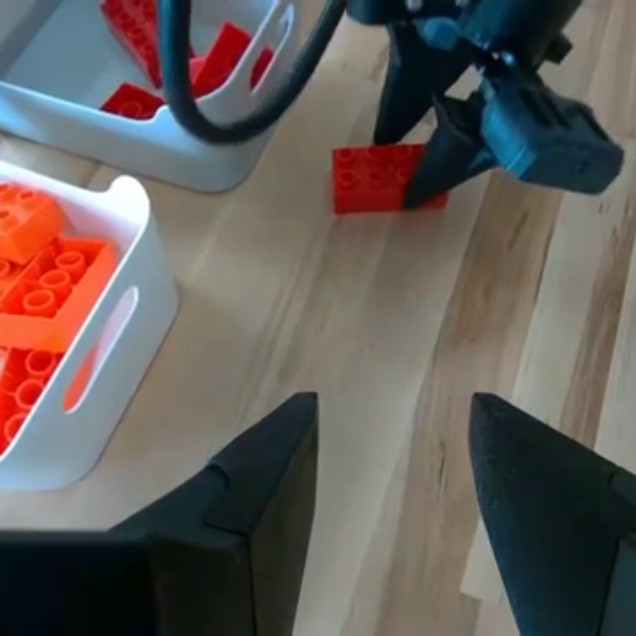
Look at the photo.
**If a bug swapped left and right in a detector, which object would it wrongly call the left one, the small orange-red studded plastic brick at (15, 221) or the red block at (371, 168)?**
the red block

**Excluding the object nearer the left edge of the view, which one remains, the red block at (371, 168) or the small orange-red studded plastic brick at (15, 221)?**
the red block

